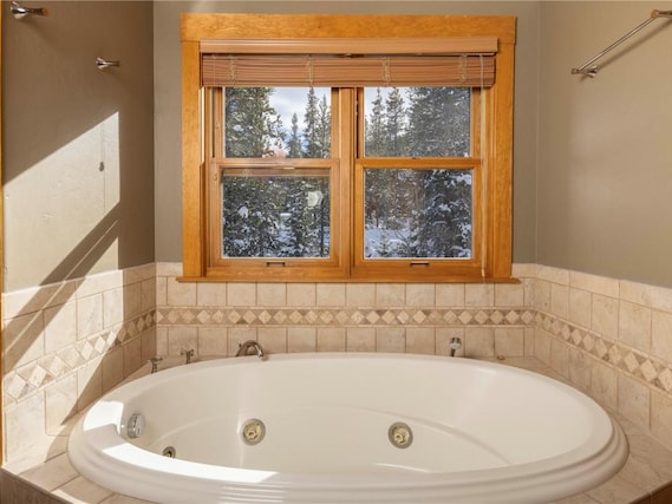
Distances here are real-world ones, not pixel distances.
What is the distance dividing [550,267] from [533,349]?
436 mm

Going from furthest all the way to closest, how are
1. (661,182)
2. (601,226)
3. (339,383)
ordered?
(339,383), (601,226), (661,182)

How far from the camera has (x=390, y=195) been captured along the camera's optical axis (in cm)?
225

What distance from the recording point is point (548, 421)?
1.62 m

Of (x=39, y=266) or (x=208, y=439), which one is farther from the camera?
(x=208, y=439)

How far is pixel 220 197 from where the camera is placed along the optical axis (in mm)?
2254

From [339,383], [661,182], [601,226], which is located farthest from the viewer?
[339,383]

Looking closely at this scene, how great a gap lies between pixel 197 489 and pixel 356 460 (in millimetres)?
1058

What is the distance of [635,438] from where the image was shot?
1351 mm

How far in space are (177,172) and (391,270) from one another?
117cm

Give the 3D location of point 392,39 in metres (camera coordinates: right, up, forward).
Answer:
(0.27, 1.02, 2.13)

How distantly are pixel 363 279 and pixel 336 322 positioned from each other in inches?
10.0

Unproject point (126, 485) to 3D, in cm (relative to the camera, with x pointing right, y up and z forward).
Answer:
(-50, -56, 107)

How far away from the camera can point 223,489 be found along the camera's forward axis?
3.34 ft

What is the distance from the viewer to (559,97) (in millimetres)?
1974

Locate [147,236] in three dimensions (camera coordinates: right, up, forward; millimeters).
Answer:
(-905, 73, 2154)

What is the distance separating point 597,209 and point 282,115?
1.49 metres

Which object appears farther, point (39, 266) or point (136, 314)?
point (136, 314)

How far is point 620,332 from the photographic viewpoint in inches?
61.7

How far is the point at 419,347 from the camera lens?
2.18 m

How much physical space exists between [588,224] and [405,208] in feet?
2.73

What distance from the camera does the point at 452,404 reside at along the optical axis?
75.5 inches
